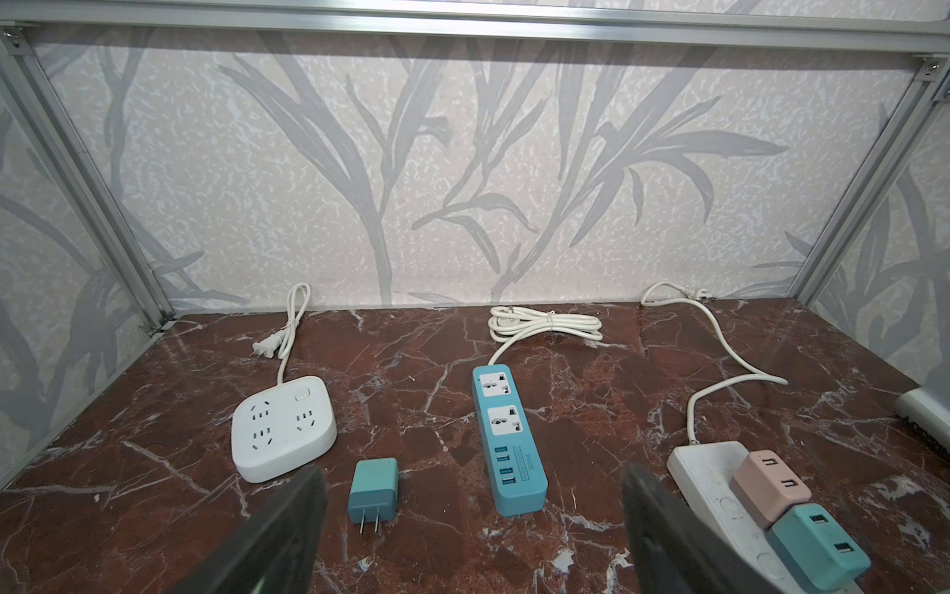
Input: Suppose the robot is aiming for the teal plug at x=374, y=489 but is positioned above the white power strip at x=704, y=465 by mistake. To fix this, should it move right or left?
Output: left
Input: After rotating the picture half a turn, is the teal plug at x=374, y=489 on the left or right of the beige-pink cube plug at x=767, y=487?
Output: right
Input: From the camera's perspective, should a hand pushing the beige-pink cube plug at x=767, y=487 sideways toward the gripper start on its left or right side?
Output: right
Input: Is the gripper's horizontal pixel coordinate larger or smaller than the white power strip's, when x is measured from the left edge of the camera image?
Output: smaller
